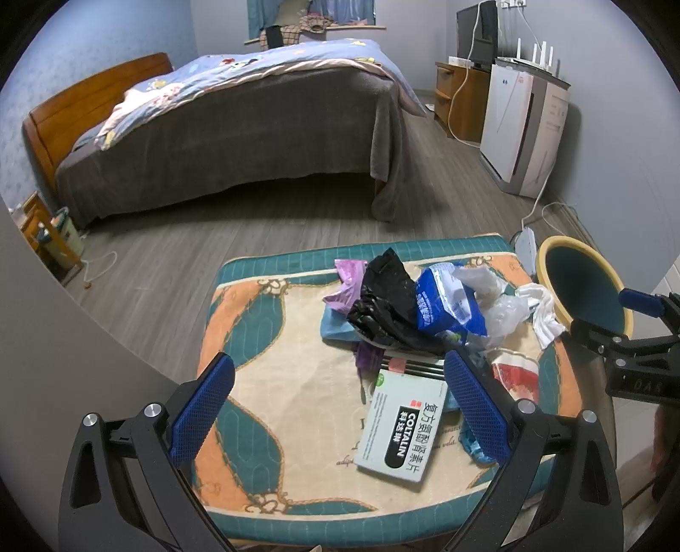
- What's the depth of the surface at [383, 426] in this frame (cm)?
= 22.3
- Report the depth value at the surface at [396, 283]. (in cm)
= 32.0
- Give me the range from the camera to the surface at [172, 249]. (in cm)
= 82.9
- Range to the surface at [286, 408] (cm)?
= 27.1
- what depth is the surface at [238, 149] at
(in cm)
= 74.5
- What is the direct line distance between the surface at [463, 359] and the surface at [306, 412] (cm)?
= 22.8
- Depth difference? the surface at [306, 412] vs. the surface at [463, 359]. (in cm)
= 17.3
